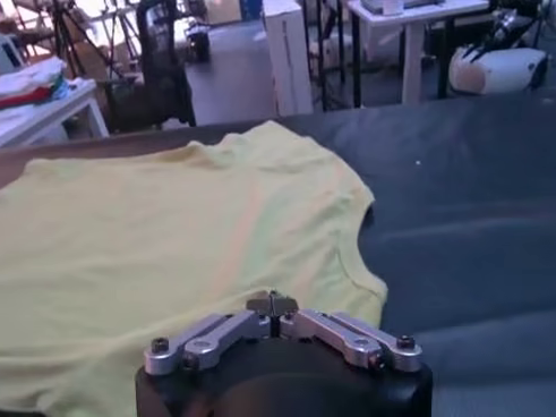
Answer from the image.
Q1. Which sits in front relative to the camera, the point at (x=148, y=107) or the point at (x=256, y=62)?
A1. The point at (x=148, y=107)

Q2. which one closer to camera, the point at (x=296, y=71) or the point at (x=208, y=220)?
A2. The point at (x=208, y=220)

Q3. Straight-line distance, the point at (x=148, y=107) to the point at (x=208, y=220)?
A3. 174.8 cm

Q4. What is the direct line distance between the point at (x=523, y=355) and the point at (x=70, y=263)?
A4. 42.7 cm

